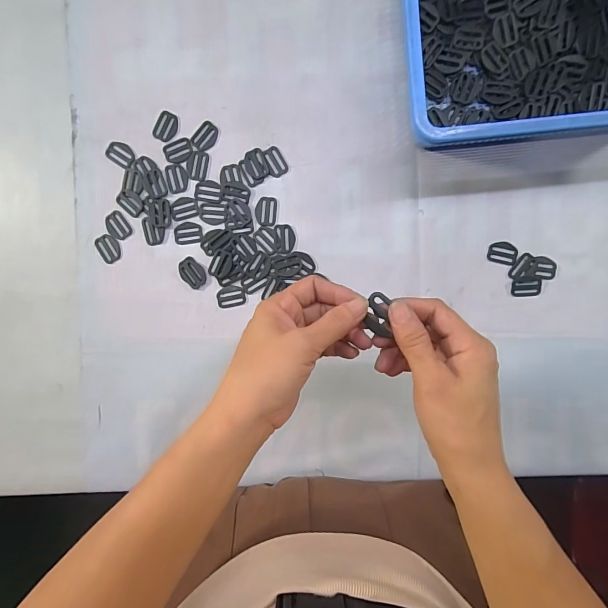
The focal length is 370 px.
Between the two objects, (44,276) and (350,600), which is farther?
(44,276)

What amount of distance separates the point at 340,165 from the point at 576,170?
0.258m

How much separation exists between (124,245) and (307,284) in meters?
0.275

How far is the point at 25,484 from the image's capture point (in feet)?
1.523

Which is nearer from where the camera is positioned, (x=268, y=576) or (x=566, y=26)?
(x=268, y=576)

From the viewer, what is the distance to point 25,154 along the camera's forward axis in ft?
1.386

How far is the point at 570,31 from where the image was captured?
1.278 feet

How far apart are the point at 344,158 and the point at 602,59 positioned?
0.283 meters

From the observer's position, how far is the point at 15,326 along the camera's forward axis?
44.9 cm

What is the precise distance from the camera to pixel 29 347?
451mm

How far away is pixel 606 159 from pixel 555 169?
0.052 metres

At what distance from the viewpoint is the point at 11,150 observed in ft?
1.391

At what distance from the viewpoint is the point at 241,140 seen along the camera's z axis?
0.420m

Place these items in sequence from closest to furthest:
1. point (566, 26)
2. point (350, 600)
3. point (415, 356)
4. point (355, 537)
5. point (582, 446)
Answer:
point (415, 356)
point (350, 600)
point (355, 537)
point (566, 26)
point (582, 446)

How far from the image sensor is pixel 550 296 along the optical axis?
0.421m

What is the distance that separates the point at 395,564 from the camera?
297 mm

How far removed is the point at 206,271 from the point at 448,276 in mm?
275

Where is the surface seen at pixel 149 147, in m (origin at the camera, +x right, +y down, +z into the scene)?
(-0.174, -0.177, 0.423)

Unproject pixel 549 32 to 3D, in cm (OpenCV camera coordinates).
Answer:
(25.5, -28.3, 39.0)

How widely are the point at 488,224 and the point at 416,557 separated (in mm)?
338

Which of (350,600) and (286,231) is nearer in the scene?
(350,600)

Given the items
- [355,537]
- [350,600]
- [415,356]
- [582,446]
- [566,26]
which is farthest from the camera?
[582,446]

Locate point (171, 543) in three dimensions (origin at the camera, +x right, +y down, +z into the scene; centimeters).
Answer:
(-8.0, 14.4, 22.5)
